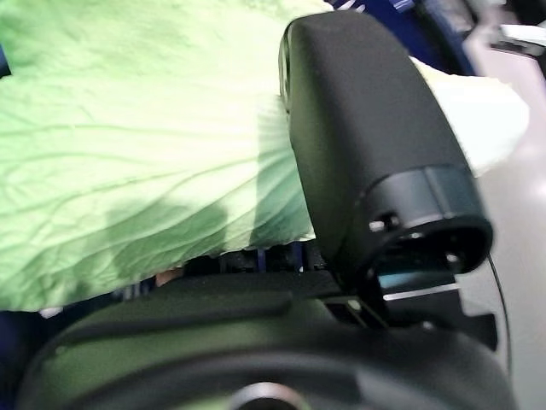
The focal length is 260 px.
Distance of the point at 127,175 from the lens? The camera is separated from the point at 127,175 by 10.0 cm.
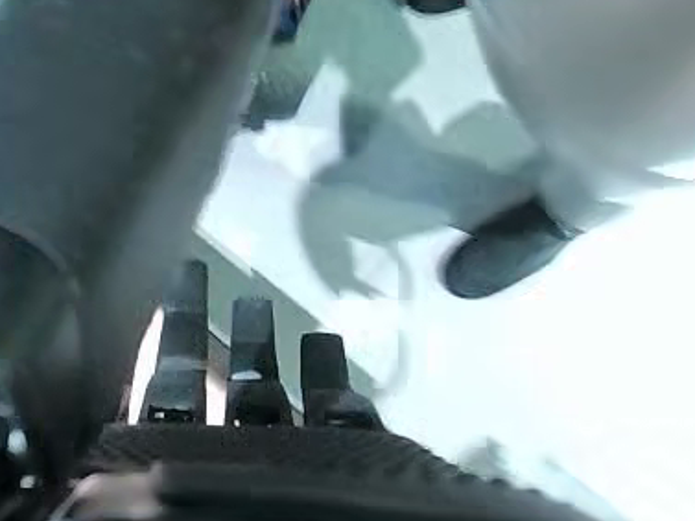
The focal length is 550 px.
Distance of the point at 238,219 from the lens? The camera is separated from the point at 238,219 by 71.3 cm.
